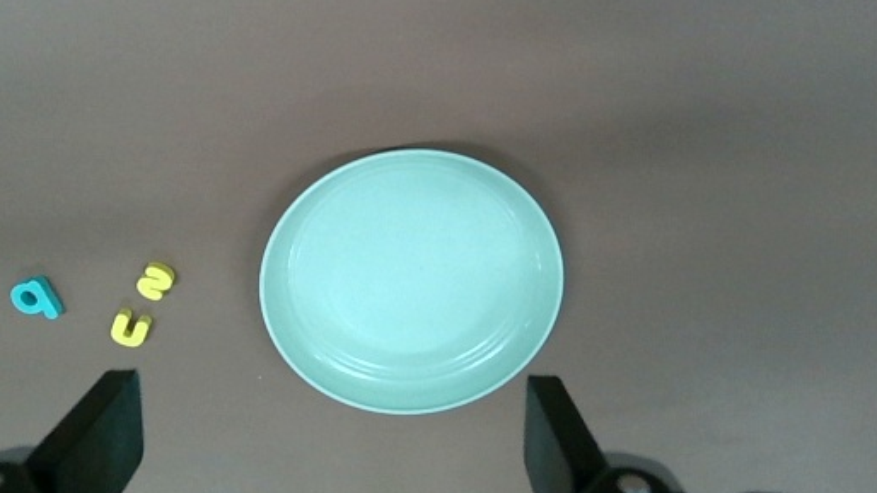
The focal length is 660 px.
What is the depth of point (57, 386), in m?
0.48
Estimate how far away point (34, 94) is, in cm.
40.5
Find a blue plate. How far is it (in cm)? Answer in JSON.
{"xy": [415, 275], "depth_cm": 44.9}
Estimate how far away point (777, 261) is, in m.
0.46
